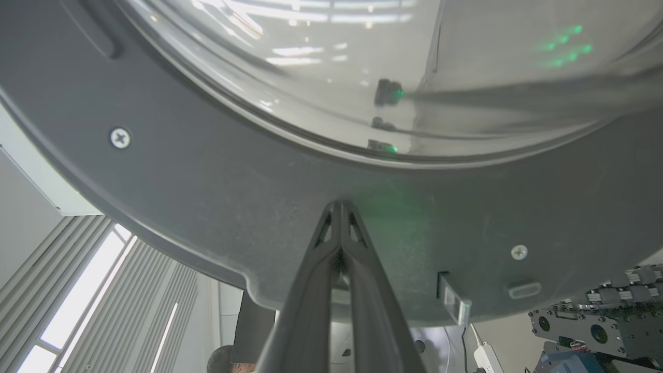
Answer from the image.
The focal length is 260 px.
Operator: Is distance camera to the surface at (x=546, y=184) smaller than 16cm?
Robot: Yes
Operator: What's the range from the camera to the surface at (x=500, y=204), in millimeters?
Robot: 114mm
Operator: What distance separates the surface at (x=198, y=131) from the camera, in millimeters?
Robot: 108mm
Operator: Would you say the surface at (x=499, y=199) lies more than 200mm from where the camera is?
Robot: No
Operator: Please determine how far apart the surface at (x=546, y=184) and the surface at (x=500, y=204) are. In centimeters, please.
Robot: 2.5cm
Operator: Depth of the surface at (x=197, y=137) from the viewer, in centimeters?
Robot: 10.8cm
